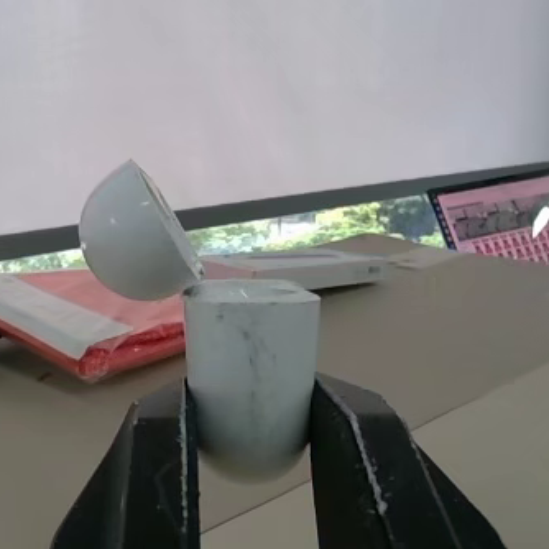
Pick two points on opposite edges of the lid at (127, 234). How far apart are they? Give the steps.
Real size ~ 2.0 cm
Endpoints: (97, 187), (168, 296)
Size in pixels = sqrt((168 - 97)**2 + (296 - 187)**2) = 130 px
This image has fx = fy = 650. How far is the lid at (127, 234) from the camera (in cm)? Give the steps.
Distance from the camera = focal length * real size / size in pixels = 650 * 2.0 / 130 = 10.0 cm
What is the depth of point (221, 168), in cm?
83.5
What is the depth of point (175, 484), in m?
0.07
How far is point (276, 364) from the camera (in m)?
0.09
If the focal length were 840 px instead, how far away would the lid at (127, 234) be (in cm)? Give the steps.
Distance from the camera = focal length * real size / size in pixels = 840 * 2.0 / 130 = 12.9 cm
